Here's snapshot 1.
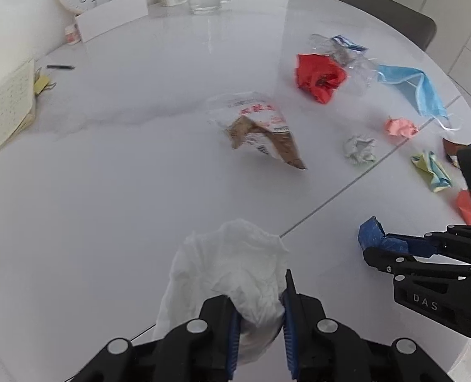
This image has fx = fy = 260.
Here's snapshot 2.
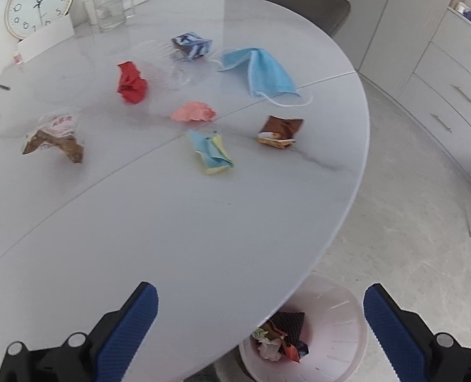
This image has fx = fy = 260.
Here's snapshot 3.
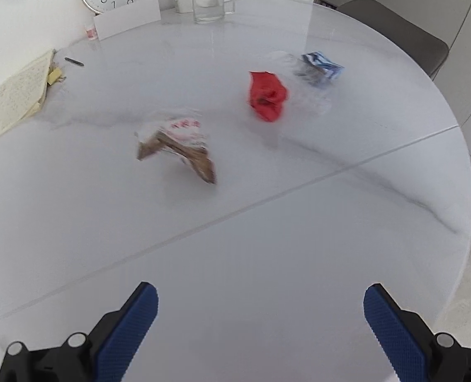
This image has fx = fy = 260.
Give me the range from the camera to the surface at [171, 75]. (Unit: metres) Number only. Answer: 0.426
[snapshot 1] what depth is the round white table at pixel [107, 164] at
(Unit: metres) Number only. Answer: 0.281
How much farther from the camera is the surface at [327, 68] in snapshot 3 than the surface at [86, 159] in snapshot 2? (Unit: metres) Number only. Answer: 0.054
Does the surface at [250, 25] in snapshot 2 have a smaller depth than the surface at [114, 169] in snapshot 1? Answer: No
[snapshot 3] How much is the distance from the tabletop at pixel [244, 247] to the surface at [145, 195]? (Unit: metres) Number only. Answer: 0.134
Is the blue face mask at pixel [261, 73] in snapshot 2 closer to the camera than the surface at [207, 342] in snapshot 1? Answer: No
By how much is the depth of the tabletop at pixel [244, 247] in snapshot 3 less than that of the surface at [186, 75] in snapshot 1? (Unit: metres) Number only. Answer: 0.106
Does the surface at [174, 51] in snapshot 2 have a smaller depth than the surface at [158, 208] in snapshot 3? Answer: No
